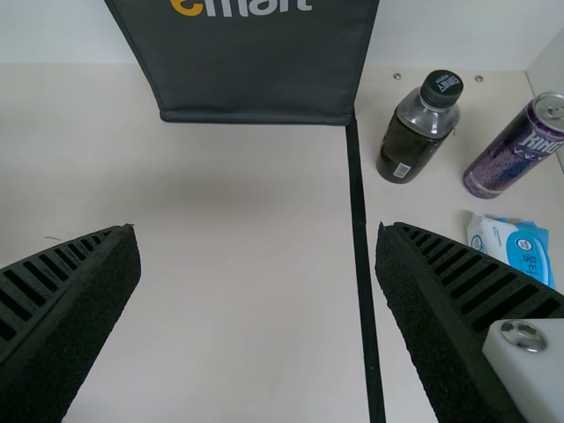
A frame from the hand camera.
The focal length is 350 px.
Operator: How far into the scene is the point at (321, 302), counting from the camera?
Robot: Depth: 43.2 centimetres.
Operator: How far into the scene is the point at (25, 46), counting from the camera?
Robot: Depth: 56.8 centimetres.
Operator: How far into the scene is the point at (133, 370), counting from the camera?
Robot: Depth: 39.4 centimetres.
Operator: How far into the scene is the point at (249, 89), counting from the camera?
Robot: Depth: 49.3 centimetres.
